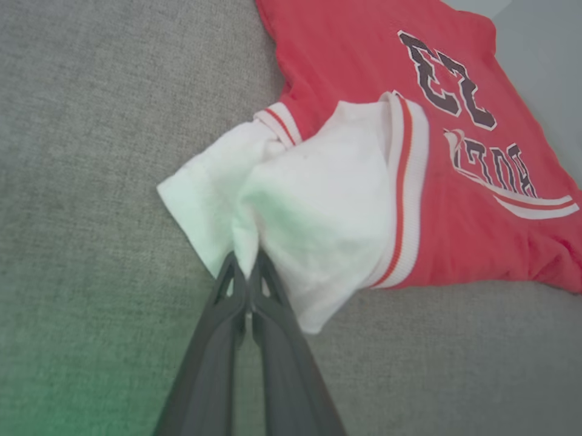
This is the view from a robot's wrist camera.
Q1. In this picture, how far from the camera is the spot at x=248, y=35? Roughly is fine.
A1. Looks like 0.14 meters.

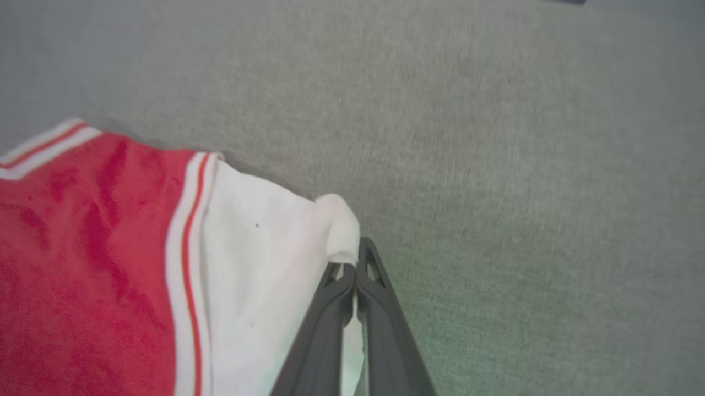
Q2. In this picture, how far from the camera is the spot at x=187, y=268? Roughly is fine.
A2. Looks like 0.12 meters.

